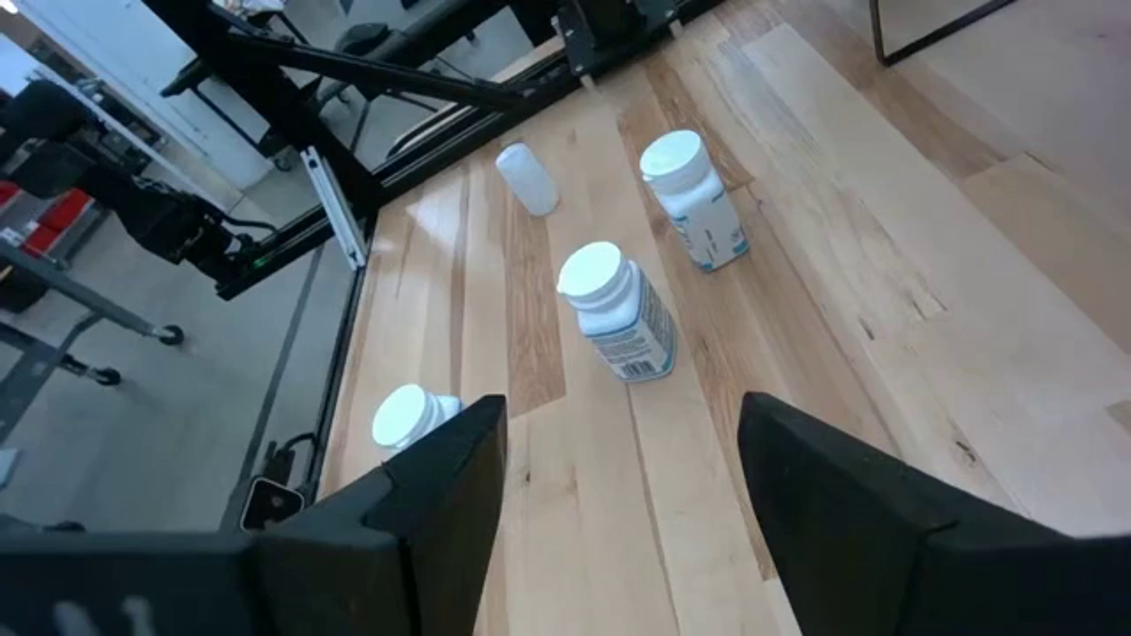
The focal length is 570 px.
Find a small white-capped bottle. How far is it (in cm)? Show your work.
Position in the image: (414, 412)
Edges: (372, 437), (434, 396)
Apparent size = sqrt((434 - 372)^2 + (437 - 396)^2) = 74 px
Physical size: about 4.3 cm
Depth = focal length * physical size / apparent size = 570 * 4.3 / 74 = 33.1 cm
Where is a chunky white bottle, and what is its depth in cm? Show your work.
Position in the image: (626, 324)
Edges: (578, 250), (660, 376)
Apparent size = sqrt((660 - 578)^2 + (376 - 250)^2) = 150 px
Physical size: about 9.3 cm
Depth = focal length * physical size / apparent size = 570 * 9.3 / 150 = 35.3 cm
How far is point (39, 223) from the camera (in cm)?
436.7
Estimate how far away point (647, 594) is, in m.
0.28
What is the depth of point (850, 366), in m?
0.30
